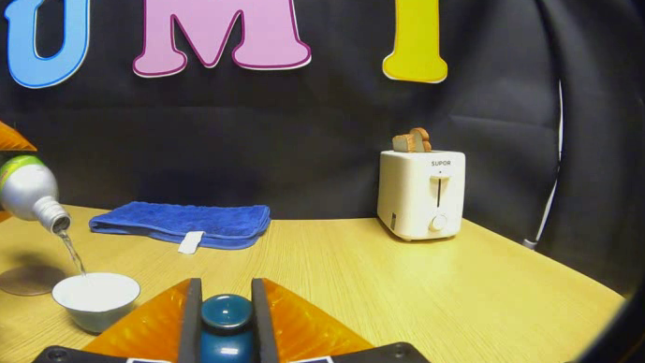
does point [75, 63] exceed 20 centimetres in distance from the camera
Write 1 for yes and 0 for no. 1
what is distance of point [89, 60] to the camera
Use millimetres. Roughly 435 millimetres from the viewpoint.
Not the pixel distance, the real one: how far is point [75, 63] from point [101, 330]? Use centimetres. About 61 centimetres, straight-line.
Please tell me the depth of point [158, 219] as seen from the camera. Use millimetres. Its depth is about 498 millimetres.
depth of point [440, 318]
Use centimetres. That's 25 centimetres.
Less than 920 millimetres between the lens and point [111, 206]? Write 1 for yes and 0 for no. 1
